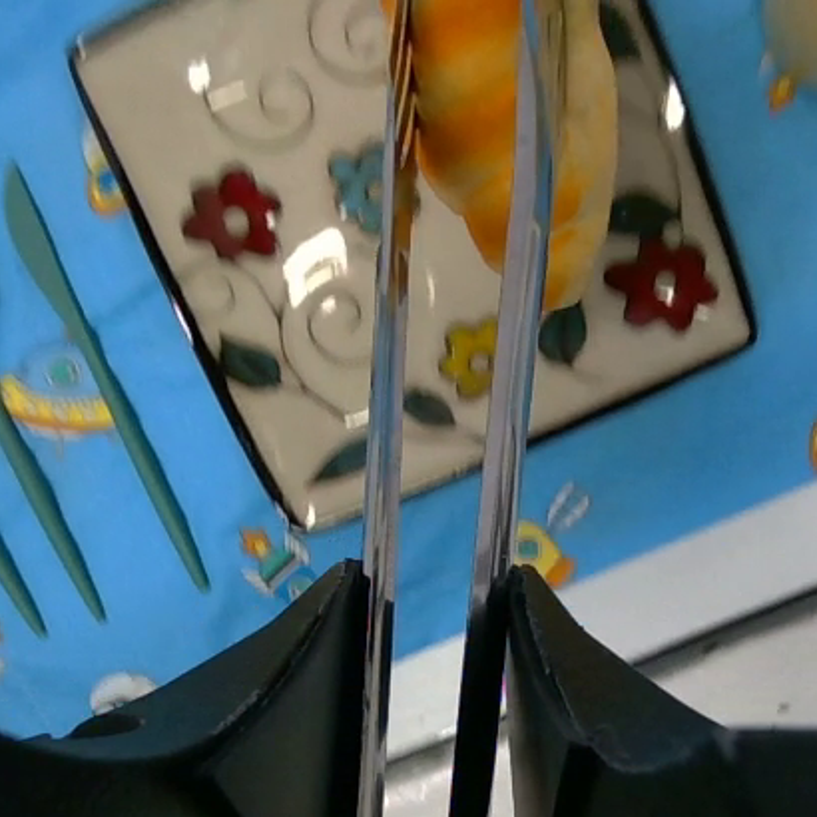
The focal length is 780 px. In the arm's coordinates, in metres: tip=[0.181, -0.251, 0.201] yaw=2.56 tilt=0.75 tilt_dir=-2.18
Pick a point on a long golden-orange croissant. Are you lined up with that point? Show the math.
Long golden-orange croissant: at (463, 38)
Going straight down, the gripper lands at: (440, 471)
Offset right in the picture ≈ 0.005 m
Offset up in the picture ≈ 0.109 m
Picture right, in the arm's axes = (cos(yaw), sin(yaw)) = (cos(2.56), sin(2.56)) = (-0.836, 0.549)
Picture up, in the arm's axes = (-sin(yaw), cos(yaw)) = (-0.549, -0.836)
Move = offset right * picture right + offset up * picture up = 0.005 * (-0.836, 0.549) + 0.109 * (-0.549, -0.836) = (-0.064, -0.088) m
New position = tip + move = (0.181, -0.251) + (-0.064, -0.088) = (0.117, -0.339) m
Distance to move = sqrt((-0.064)^2 + (-0.088)^2) = 0.109 m
Lined up (within 0.02 m)? 0.109 >= 0.02, so no
